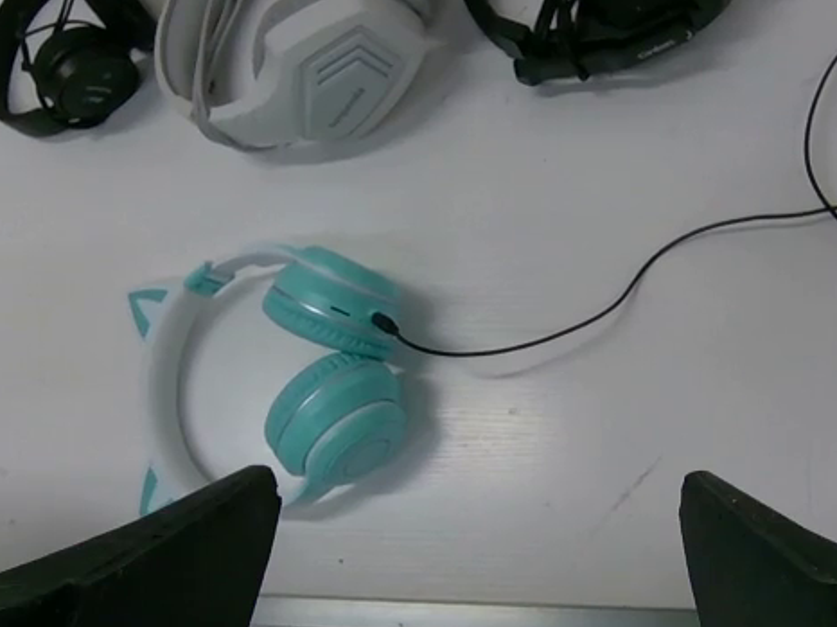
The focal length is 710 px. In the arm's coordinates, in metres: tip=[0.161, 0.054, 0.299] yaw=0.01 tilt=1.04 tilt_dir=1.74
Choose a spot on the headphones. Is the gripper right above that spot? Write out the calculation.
Headphones: pixel (340, 44)
Spot straight below the gripper: (619, 494)
Offset right in the picture ≈ -0.149 m
Offset up in the picture ≈ 0.266 m
Picture right, in the arm's axes = (cos(yaw), sin(yaw)) = (cos(0.01), sin(0.01)) = (1.000, 0.010)
Picture up, in the arm's axes = (-sin(yaw), cos(yaw)) = (-0.010, 1.000)
Move = offset right · picture right + offset up · picture up = -0.149 · (1.000, 0.010) + 0.266 · (-0.010, 1.000) = (-0.152, 0.265) m
Target = tip + move = (0.161, 0.054) + (-0.152, 0.265) = (0.009, 0.319) m
Length of the move = √((-0.152)² + 0.265²) = 0.305 m
Lined up (within 0.02 m)? 0.305 ≥ 0.02, so no
